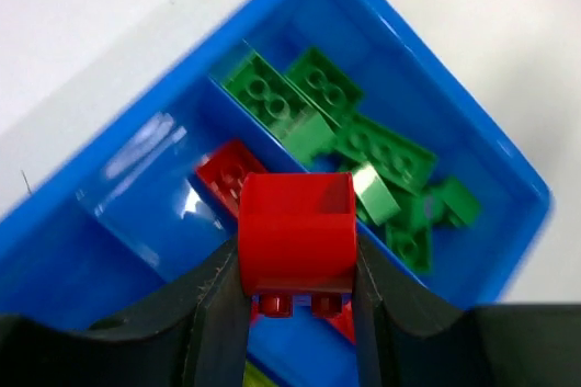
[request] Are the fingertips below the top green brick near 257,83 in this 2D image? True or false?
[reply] True.
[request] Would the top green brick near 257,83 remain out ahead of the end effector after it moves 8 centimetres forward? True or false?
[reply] True.
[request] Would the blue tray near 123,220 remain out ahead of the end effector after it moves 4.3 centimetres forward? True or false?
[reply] True.
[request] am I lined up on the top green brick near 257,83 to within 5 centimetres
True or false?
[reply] True.
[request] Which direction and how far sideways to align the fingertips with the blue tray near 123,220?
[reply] Left by 10.2 centimetres.
